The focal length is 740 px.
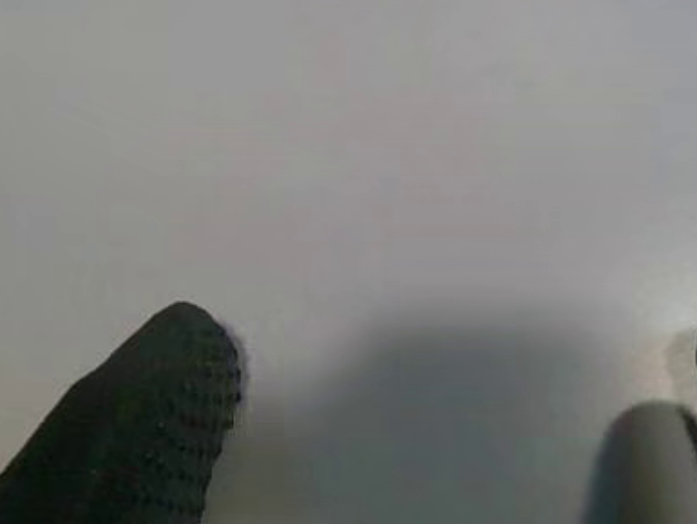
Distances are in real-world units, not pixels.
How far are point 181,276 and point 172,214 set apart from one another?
12mm

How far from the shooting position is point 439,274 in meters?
0.112

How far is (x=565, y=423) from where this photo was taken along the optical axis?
97 millimetres

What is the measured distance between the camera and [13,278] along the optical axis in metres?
0.113

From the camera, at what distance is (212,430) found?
92 millimetres

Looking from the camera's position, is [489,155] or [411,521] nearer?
[411,521]

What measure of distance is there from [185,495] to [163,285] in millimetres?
39

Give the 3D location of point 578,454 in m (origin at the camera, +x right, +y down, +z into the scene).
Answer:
(0.031, 0.026, 0.095)

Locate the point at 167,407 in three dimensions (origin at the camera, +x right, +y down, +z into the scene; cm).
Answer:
(-1.9, 1.6, 7.9)

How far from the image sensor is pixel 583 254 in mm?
112

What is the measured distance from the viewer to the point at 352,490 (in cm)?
9.5

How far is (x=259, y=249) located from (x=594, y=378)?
0.054m

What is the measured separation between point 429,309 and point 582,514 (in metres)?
0.036

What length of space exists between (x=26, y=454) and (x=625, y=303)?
0.268 feet

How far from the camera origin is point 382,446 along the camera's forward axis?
0.098 m

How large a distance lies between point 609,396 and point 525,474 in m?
0.017

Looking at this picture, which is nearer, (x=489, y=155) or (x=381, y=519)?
(x=381, y=519)

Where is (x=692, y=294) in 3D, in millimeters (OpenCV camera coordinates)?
(52, 5, 107)

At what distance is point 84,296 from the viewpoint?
11.1cm

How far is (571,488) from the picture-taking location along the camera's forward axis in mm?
92
